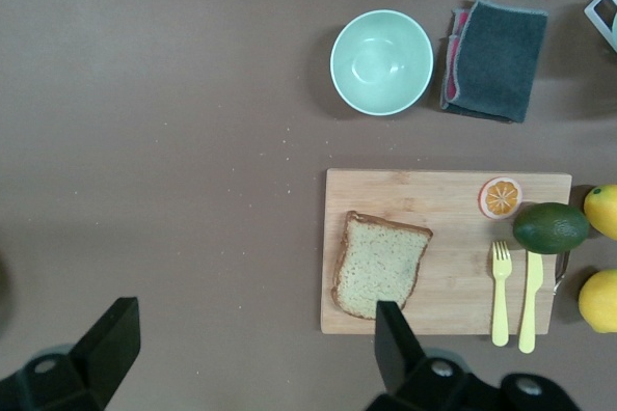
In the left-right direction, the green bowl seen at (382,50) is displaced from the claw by 13.3 centimetres to the right.
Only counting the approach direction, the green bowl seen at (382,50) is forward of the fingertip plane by 35.3 centimetres.
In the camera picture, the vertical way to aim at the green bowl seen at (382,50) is up.
